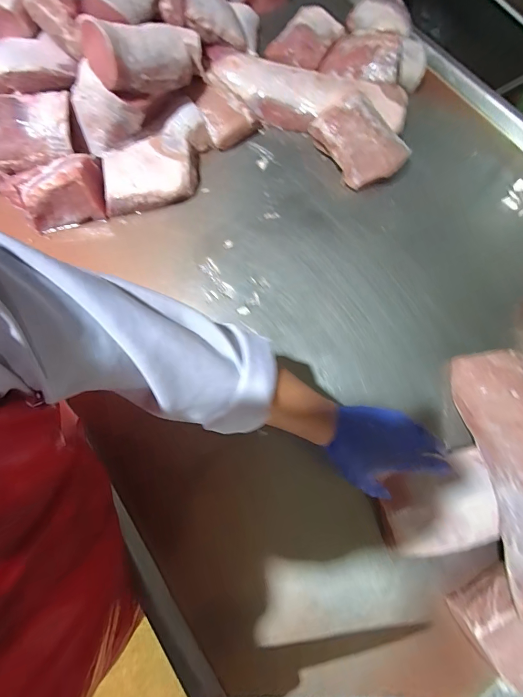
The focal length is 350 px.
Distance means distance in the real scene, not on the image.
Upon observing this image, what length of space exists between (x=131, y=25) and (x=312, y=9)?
430 millimetres

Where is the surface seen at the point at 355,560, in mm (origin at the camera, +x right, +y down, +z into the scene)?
(141, 320, 558)

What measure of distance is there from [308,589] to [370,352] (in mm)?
389

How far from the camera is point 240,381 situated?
0.37 metres

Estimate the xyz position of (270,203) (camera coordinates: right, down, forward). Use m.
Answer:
(0.018, -0.308, 0.722)

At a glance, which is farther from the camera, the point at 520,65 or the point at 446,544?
the point at 520,65

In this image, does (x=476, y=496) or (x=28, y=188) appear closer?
(x=476, y=496)

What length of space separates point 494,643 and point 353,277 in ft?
1.93

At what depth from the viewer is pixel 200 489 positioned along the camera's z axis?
59.6cm

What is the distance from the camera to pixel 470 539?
0.53 meters

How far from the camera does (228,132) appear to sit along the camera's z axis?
71.9 centimetres

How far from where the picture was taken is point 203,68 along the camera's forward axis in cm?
69.1

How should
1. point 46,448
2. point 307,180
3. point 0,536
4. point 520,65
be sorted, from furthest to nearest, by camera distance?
point 520,65
point 307,180
point 46,448
point 0,536

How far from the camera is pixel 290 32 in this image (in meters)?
0.77

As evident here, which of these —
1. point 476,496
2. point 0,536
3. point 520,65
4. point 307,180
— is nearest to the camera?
point 0,536

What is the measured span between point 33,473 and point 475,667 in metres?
0.65

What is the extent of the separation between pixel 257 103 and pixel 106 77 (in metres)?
0.32

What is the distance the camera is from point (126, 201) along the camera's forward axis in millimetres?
671

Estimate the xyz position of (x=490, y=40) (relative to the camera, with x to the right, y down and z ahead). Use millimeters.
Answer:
(798, -1079, 1188)

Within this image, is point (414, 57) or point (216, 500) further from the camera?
point (414, 57)

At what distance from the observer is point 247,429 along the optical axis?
0.41 m

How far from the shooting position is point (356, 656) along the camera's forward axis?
0.53 metres

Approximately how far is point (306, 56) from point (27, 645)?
3.354 feet
